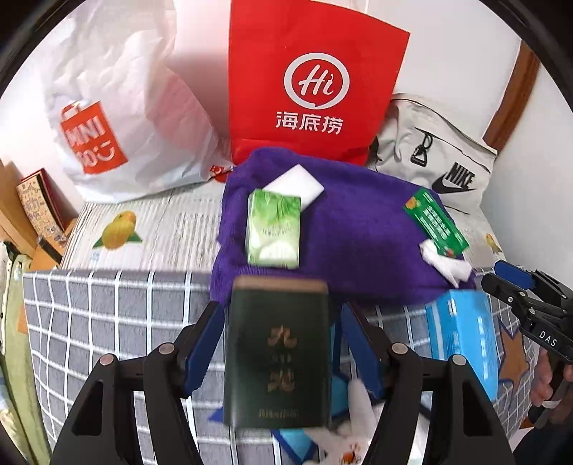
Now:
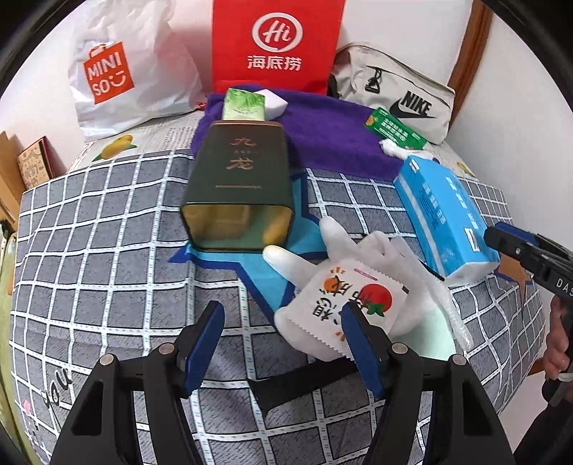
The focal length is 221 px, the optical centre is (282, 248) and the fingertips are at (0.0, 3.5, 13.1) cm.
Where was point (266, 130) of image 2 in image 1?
[306, 300]
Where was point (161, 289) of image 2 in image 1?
[205, 442]
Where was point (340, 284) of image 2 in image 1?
[355, 457]
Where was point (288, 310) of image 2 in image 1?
[311, 463]
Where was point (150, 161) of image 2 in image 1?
[162, 290]
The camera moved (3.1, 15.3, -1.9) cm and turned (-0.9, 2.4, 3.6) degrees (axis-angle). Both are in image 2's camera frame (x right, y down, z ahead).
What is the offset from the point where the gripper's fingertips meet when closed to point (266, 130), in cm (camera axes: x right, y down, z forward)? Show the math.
Same point in image 1: (306, 300)
Lens distortion: too large to triangulate
Estimated depth ≈ 18.7 cm
Right of the camera ≈ -1.5 cm
Down from the camera ≈ -11.3 cm
From the fingertips = (right, down, depth) - fingertips = (-1.5, -11.3, 18.7) - (0.0, 3.5, 13.1) = (-1.5, -14.8, 5.6) cm
Between the fingers? no
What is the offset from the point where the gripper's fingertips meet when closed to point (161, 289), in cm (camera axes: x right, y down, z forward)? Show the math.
Same point in image 1: (205, 442)
Lens distortion: too large to triangulate
Estimated depth ≈ 15.7 cm
Right of the camera ≈ -9.8 cm
Down from the camera ≈ 3.3 cm
From the fingertips = (right, down, depth) - fingertips = (-9.8, 3.3, 15.7) - (0.0, 3.5, 13.1) = (-9.8, -0.2, 2.6) cm
Between the fingers? no
